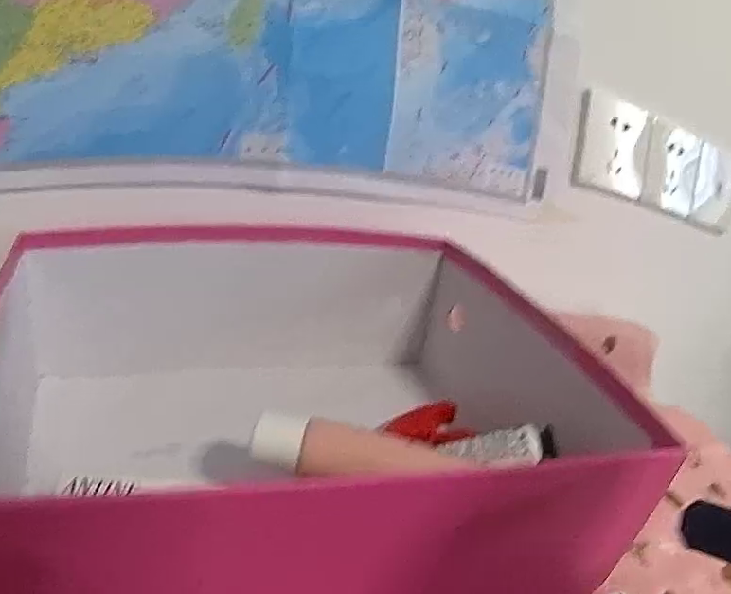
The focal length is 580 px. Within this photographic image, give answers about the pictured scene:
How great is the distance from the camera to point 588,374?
29.7cm

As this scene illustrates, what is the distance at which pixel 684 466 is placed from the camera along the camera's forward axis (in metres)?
0.427

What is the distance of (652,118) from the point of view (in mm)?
494

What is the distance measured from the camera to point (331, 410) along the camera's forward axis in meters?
0.379

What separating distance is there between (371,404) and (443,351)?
0.072 metres

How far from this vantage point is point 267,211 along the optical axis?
1.344 feet

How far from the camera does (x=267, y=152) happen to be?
393mm

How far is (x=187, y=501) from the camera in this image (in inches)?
5.58

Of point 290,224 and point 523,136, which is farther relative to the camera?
point 523,136

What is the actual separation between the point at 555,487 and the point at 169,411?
9.49 inches

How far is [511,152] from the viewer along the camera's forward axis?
46.1 centimetres

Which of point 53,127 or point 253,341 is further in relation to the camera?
point 253,341

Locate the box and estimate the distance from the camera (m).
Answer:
[288, 576], 0.168 m

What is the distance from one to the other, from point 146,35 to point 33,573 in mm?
328

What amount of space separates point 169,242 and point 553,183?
32.1 cm

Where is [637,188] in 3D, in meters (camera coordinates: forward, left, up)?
(0.514, -0.262, 0.118)

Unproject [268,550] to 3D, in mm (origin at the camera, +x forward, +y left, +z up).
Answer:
(160, 28, -75)

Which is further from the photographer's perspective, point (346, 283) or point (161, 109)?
point (346, 283)
